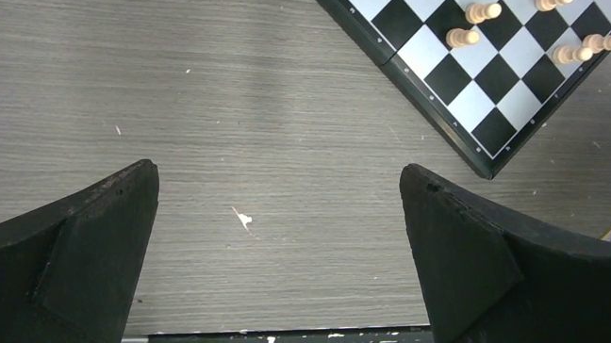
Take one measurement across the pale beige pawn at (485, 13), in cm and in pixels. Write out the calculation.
True size ≈ 2.6 cm
Edges: (466, 14), (500, 13)
Apparent size = √((500 − 466)² + (14 − 13)²) = 34 px
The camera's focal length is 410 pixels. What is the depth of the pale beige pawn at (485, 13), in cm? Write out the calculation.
Distance from the camera = focal length × true size ÷ apparent size = 410 × 2.6 ÷ 34 = 31.4 cm
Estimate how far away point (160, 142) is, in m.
0.32
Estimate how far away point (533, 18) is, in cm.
33.7
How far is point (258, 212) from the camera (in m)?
0.34
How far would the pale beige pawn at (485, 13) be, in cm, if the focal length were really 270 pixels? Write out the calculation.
Distance from the camera = focal length × true size ÷ apparent size = 270 × 2.6 ÷ 34 = 20.6 cm
